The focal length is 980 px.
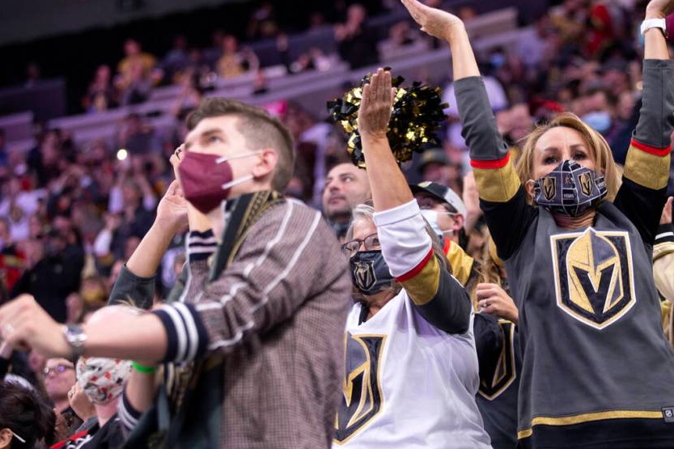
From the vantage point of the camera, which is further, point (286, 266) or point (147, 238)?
point (147, 238)

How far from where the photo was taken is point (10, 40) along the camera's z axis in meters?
18.3

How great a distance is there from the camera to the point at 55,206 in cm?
1103

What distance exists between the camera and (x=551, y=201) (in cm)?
308

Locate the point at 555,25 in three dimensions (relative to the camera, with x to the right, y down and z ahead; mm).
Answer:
(2322, -2116, 10374)

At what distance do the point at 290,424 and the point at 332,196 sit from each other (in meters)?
2.85

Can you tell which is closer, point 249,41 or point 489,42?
point 489,42

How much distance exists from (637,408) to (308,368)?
1.06m

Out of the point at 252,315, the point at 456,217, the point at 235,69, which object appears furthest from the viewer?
the point at 235,69

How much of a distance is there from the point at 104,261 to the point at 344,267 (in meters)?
7.30

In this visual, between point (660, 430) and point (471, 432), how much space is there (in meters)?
0.58

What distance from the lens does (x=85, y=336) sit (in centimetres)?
198

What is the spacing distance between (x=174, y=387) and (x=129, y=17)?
16.4 metres

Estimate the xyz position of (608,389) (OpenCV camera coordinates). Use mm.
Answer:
(767, 466, 2756)

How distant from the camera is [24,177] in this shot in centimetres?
1249

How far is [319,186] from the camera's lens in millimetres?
9007

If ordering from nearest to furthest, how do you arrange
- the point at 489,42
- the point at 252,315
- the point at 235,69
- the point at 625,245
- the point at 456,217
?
the point at 252,315 < the point at 625,245 < the point at 456,217 < the point at 489,42 < the point at 235,69

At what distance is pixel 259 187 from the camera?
7.88ft

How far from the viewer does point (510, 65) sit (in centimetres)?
984

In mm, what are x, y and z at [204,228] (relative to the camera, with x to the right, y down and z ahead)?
(-329, 10, 2418)

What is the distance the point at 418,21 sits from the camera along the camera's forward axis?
3.09m

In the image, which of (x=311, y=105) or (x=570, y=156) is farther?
(x=311, y=105)

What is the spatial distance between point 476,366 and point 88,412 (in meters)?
1.45
